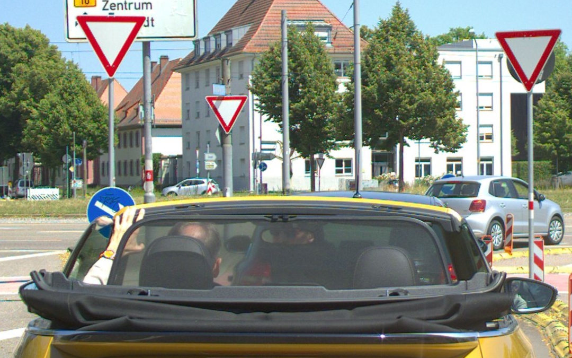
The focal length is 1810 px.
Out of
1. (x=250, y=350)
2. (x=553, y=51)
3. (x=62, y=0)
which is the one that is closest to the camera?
(x=250, y=350)

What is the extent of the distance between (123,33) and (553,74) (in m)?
5.08

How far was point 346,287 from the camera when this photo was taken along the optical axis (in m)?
5.70

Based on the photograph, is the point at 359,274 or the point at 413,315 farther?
the point at 359,274

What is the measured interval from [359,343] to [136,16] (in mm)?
16969

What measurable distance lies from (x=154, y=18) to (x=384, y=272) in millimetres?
16010

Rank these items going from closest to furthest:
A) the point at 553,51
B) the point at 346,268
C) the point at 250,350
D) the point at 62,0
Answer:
1. the point at 250,350
2. the point at 346,268
3. the point at 553,51
4. the point at 62,0

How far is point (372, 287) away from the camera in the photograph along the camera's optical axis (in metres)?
5.72

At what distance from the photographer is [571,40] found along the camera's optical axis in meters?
21.2

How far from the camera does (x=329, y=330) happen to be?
479 cm

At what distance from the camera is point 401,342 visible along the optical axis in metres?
4.66

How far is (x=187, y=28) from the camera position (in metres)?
25.7

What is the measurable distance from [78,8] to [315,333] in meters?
20.8

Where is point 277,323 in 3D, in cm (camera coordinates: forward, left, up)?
(470, 2, -37)

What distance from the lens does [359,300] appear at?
5705 millimetres

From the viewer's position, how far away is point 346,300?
18.7ft

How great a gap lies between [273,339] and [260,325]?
0.07m

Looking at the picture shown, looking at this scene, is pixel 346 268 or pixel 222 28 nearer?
pixel 346 268

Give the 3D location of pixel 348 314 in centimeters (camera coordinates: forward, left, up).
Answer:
(497, -17, -37)

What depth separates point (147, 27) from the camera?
21400 mm

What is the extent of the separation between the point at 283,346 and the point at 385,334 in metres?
0.28

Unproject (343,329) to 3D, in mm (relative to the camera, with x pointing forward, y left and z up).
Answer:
(4748, -152, -392)

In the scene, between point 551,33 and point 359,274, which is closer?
point 359,274
